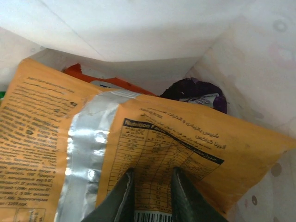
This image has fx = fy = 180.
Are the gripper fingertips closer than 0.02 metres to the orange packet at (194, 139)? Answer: no
